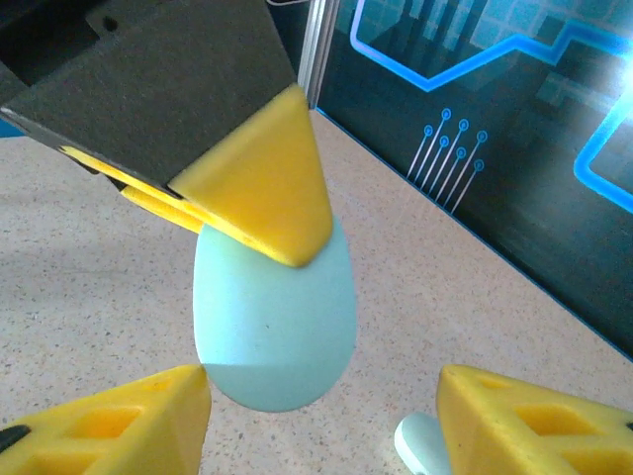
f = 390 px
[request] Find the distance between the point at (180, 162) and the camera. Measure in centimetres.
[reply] 7.5
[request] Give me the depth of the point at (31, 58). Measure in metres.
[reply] 0.074
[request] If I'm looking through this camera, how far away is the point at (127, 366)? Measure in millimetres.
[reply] 337
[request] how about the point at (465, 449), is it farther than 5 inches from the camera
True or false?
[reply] false
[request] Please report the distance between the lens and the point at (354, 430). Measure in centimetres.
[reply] 33.7
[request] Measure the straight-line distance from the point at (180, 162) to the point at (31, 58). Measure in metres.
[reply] 0.035
